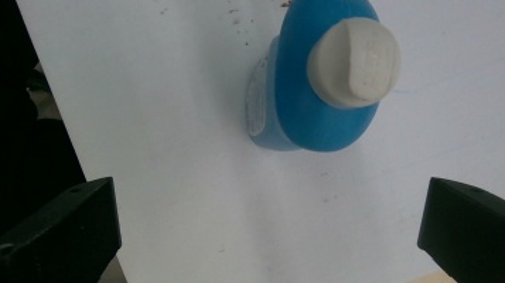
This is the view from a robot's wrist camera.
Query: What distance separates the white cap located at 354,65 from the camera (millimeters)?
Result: 104 mm.
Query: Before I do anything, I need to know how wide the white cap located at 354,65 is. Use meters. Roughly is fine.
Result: 0.03 m.
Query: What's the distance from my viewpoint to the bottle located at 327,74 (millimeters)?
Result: 112 mm.
